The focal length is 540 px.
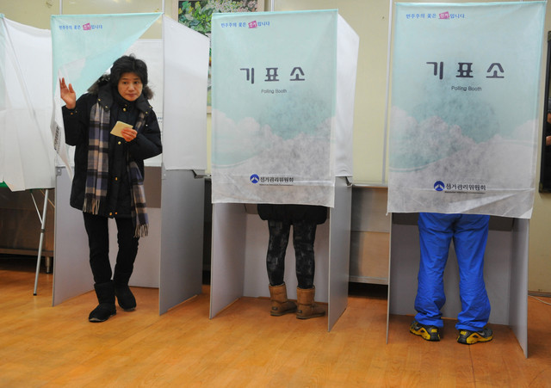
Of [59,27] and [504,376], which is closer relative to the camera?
[504,376]

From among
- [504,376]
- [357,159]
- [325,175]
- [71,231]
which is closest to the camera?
[504,376]

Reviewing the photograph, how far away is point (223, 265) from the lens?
10.7 ft

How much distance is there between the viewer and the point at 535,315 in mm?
3311

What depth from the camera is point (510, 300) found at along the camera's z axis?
3.03 meters

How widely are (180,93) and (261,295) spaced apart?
1.42 meters

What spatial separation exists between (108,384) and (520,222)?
6.88ft

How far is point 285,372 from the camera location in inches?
90.6

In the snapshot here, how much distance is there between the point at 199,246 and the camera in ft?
11.8

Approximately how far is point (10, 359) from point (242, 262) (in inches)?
61.4

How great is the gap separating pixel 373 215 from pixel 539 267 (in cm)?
130

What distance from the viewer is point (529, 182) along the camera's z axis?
2.55m

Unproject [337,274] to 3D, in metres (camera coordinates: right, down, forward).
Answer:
(0.35, 0.45, 3.04)

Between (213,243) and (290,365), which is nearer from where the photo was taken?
(290,365)

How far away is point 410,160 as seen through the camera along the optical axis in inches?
103

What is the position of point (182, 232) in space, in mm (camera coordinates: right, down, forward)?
(-572, 239, 3346)

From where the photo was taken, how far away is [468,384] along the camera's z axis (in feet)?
7.29

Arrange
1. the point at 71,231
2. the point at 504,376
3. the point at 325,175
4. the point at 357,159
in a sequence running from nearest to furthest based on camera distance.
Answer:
the point at 504,376
the point at 325,175
the point at 71,231
the point at 357,159

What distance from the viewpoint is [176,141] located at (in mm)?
3158

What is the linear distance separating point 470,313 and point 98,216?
80.5 inches

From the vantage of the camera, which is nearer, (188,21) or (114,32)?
(114,32)

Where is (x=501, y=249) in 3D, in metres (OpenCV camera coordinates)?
(1.28, 0.31, 3.06)

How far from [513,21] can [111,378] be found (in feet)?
7.70
